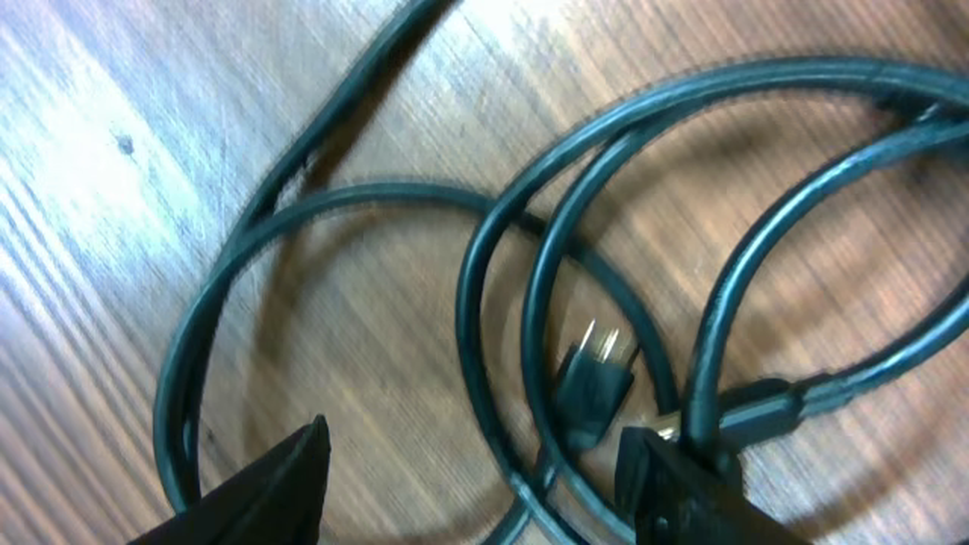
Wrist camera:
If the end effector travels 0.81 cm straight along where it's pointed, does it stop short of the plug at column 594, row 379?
Yes
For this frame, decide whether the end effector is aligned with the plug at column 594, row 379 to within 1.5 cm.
No
